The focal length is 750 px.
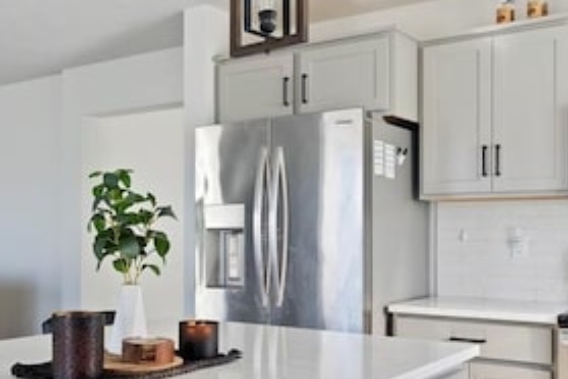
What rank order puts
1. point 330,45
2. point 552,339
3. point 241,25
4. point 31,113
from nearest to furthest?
point 241,25 < point 552,339 < point 330,45 < point 31,113

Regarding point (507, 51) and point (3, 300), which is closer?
point (507, 51)

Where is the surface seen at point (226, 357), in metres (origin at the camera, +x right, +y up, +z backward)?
(-0.14, -0.39, -1.74)

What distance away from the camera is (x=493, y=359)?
3239 millimetres

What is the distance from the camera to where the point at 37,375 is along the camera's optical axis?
1.44 m

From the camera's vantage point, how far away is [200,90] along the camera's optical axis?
400 centimetres

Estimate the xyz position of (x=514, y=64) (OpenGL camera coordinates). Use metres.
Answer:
(0.99, 0.54, -3.55)

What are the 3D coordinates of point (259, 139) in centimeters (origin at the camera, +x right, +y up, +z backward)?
(-13, 23, -360)

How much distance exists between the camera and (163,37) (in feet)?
15.3

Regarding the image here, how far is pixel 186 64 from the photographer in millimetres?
4021

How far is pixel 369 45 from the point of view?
3581 millimetres

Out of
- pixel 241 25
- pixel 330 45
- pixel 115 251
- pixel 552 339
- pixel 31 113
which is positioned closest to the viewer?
pixel 115 251

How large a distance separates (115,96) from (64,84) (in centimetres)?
57

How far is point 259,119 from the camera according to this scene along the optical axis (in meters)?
3.68

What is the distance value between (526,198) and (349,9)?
54.4 inches

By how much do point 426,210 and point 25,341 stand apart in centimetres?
247

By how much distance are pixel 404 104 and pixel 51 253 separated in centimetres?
333

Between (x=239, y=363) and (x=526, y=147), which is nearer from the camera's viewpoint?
(x=239, y=363)

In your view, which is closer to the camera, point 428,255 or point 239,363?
point 239,363

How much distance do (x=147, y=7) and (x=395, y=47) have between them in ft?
4.50

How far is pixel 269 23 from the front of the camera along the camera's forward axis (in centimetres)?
213

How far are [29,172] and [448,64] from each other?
11.8 ft

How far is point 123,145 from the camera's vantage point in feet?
18.2
